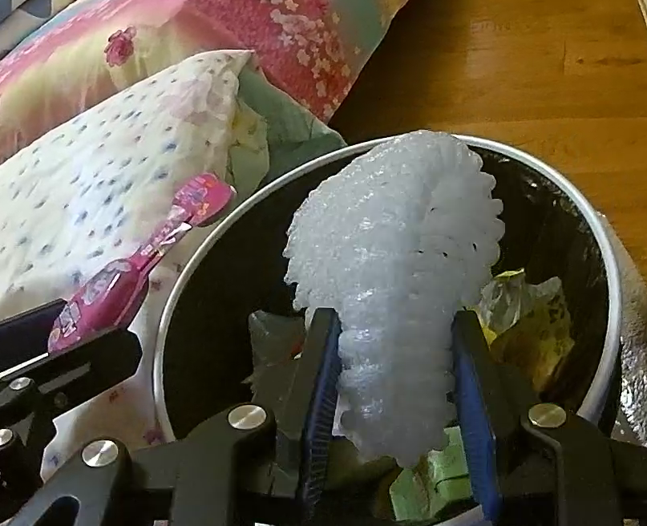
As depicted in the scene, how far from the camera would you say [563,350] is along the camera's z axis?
0.705ft

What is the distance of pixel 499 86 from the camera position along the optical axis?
3.457 ft

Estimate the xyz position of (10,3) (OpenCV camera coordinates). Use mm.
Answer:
(-1212, -888, 1384)

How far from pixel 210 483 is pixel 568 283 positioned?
191mm

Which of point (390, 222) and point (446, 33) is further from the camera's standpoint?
point (446, 33)

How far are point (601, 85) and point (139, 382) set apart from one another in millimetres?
1088

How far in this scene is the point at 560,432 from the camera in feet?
0.24

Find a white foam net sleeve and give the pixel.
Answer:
(397, 272)

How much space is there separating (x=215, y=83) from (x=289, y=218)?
0.19m

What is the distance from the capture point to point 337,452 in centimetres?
25.0

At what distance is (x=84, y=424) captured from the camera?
18.9 cm

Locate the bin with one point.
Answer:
[609, 256]

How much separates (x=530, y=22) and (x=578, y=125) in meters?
0.52

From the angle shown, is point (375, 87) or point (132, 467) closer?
point (132, 467)

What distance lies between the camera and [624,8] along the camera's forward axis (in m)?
1.09

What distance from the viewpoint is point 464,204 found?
0.14 meters

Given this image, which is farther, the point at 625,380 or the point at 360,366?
the point at 625,380

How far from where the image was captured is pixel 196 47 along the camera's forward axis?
0.67 metres

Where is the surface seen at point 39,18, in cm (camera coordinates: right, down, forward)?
(-111.9, -86.3, 149.2)
